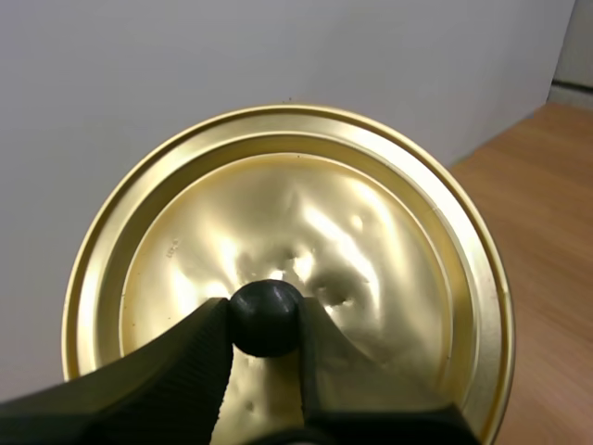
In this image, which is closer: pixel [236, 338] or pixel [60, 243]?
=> pixel [236, 338]
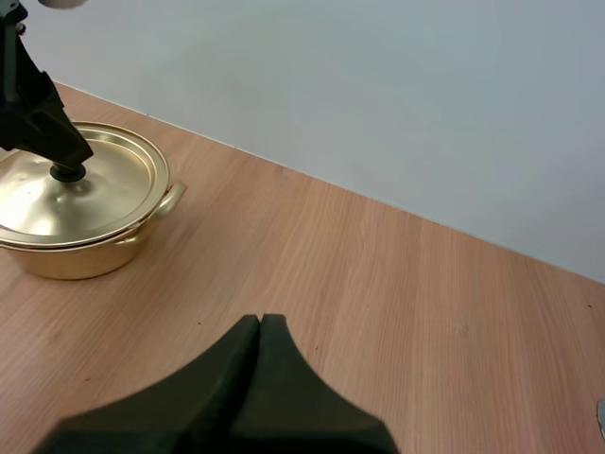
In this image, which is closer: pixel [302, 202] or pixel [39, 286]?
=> pixel [39, 286]
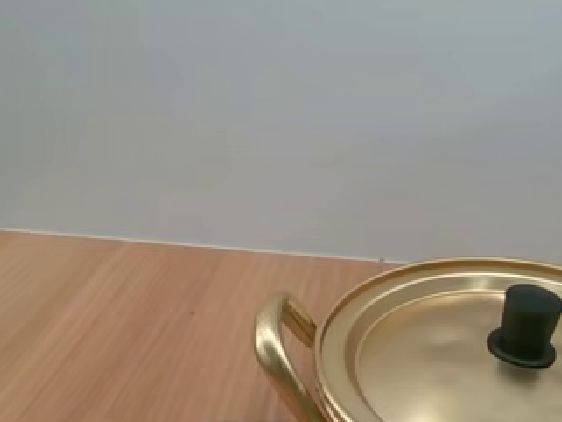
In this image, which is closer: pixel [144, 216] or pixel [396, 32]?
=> pixel [396, 32]
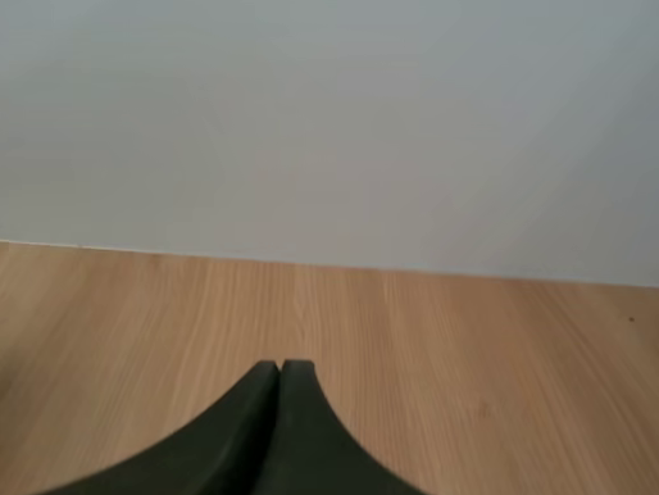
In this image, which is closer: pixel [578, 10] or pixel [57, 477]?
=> pixel [57, 477]
